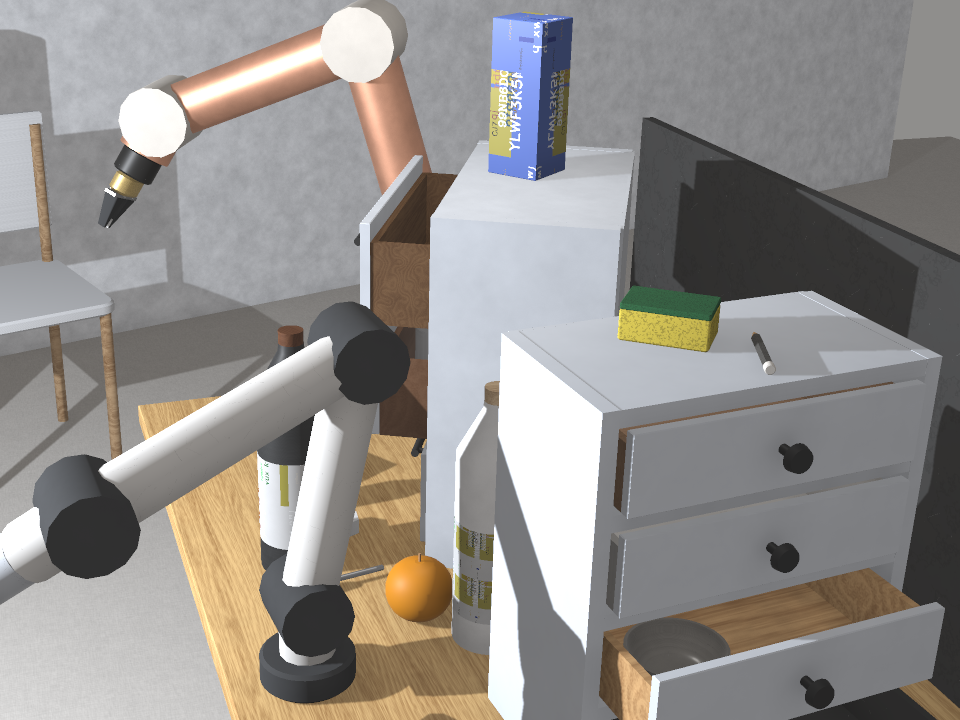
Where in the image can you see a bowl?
(673,644)

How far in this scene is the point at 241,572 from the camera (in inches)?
65.07

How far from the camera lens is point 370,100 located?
78.23 inches

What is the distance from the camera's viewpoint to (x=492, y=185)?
1.650 m

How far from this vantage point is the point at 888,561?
1.325 metres

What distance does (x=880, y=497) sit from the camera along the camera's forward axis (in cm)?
126.9

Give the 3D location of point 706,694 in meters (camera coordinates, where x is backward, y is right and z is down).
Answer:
(-1.163, 0.197, 0.291)

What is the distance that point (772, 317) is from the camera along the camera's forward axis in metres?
1.338

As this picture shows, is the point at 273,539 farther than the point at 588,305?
Yes

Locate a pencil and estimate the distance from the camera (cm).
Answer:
[763, 354], 121.8 cm

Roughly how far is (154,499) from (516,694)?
1.405 ft

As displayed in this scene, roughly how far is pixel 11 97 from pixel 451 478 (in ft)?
8.954

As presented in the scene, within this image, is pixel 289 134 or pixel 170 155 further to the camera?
pixel 289 134

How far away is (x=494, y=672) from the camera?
4.613 feet

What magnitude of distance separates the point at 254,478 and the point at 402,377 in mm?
631

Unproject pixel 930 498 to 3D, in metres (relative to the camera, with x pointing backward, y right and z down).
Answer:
(-1.634, 0.552, 0.170)

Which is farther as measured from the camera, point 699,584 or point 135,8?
point 135,8

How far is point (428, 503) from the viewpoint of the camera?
1.646 m

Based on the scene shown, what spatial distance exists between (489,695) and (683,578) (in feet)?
1.080
